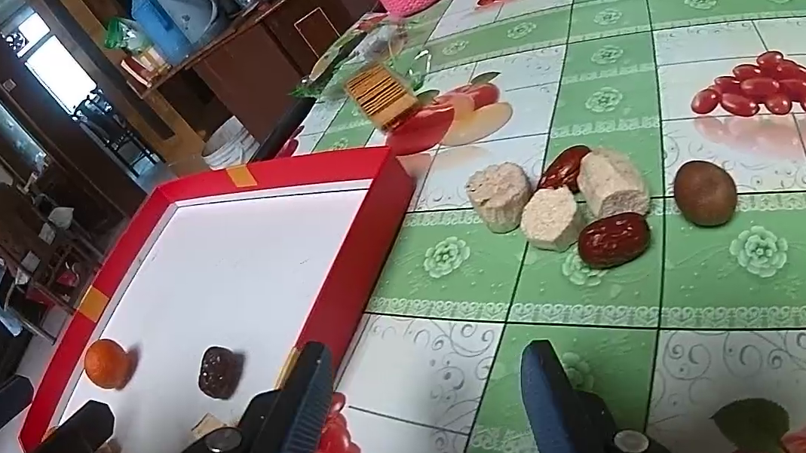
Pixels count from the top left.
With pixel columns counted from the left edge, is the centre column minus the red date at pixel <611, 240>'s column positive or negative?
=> negative
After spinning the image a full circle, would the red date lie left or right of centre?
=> right
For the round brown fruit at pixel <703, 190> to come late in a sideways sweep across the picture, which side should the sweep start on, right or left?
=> left
